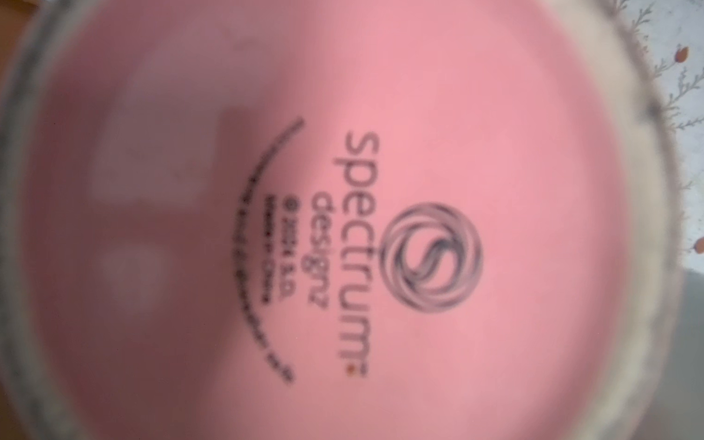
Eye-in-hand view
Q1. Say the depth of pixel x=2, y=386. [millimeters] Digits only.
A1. 139

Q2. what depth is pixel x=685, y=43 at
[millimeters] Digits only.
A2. 167

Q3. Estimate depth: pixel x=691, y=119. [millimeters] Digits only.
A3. 169

